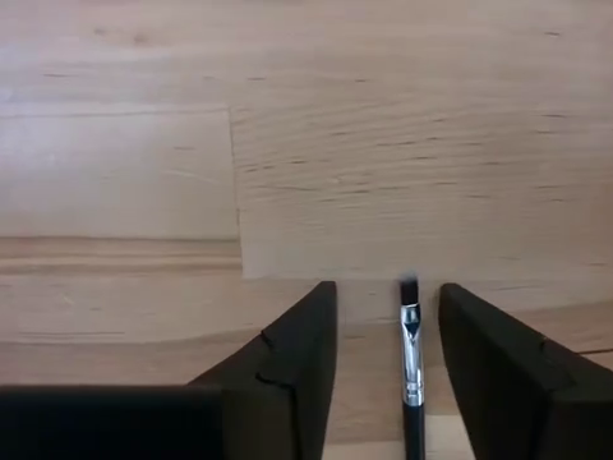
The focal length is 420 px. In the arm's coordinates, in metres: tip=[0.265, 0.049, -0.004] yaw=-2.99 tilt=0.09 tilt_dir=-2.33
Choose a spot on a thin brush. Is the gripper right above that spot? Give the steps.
Thin brush: pixel (409, 364)
Spot straight below the gripper: (384, 300)
Offset right in the picture ≈ 0.008 m
Offset up in the picture ≈ -0.020 m
Picture right, in the arm's axes = (cos(yaw), sin(yaw)) = (cos(-2.99), sin(-2.99)) = (-0.989, -0.151)
Picture up, in the arm's axes = (-sin(yaw), cos(yaw)) = (0.151, -0.989)
Move = offset right × picture right + offset up × picture up = 0.008 × (-0.989, -0.151) + (-0.020) × (0.151, -0.989) = (-0.011, 0.019) m
Target = tip + move = (0.265, 0.049) + (-0.011, 0.019) = (0.254, 0.068) m
Length of the move = √((-0.011)² + 0.019²) = 0.022 m
Lined up (within 0.02 m)? 0.022 ≥ 0.02, so no
